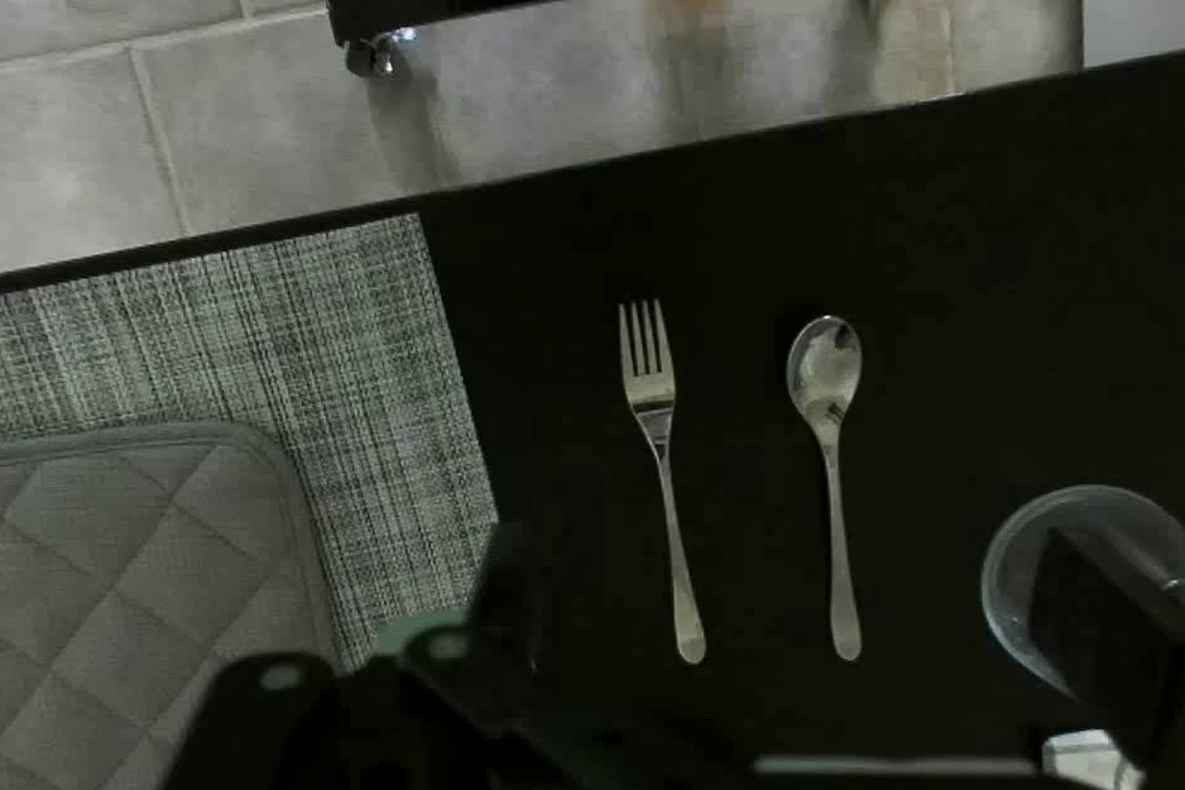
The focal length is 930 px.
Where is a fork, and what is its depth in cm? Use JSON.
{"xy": [644, 343], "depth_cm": 40.8}
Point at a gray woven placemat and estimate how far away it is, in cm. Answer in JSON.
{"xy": [279, 336], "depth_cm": 39.9}
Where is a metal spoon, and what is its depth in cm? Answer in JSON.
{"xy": [824, 358], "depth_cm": 40.1}
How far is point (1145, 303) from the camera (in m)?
0.414
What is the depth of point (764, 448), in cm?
42.8
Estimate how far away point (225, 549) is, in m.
0.420
